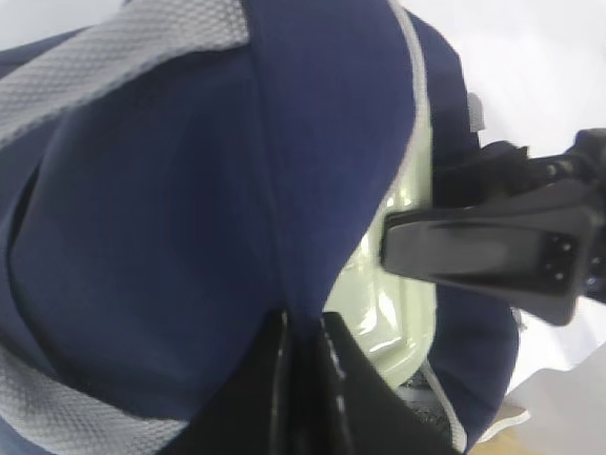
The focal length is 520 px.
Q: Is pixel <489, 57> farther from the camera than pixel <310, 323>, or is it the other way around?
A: Pixel <489, 57>.
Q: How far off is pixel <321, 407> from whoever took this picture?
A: 94 mm.
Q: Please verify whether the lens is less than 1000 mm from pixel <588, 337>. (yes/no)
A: Yes.
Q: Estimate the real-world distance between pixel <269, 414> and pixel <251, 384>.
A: 9 mm.
